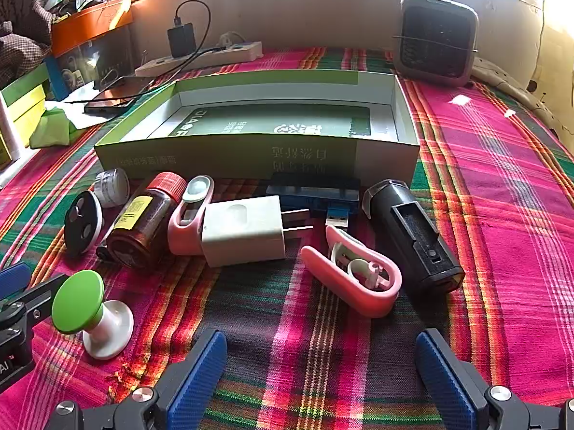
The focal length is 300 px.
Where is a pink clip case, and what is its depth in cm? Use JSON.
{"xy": [358, 284], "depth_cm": 12.0}
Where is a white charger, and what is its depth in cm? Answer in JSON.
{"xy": [241, 231], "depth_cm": 13.7}
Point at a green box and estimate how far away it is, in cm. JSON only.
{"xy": [340, 122], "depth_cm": 24.4}
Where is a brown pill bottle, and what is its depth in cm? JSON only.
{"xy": [136, 242], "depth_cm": 12.4}
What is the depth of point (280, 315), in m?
0.130
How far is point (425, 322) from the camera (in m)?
0.127
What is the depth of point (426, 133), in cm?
24.2
